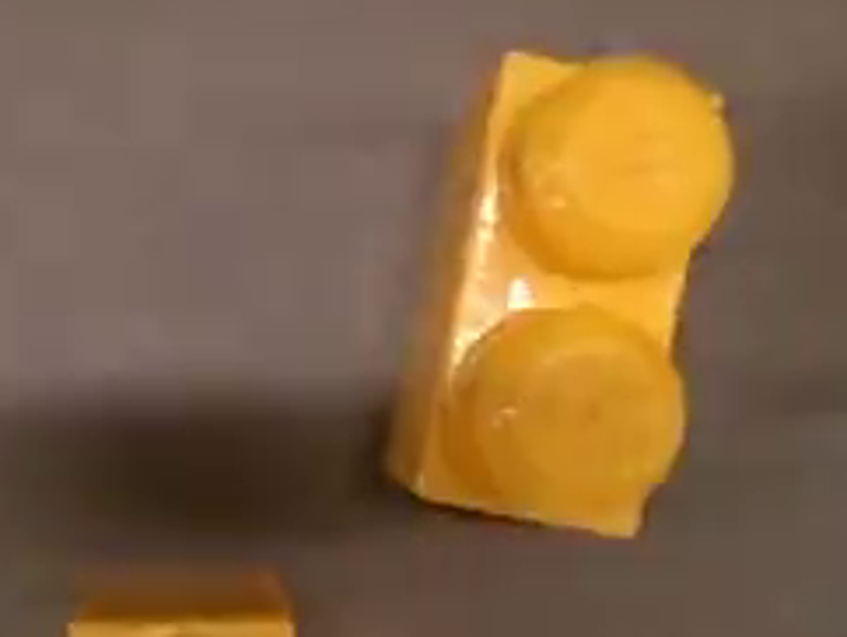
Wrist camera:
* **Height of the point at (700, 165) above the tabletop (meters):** 0.055
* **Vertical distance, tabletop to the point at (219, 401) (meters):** 0.000
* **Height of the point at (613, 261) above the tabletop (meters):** 0.050
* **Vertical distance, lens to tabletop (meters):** 0.219
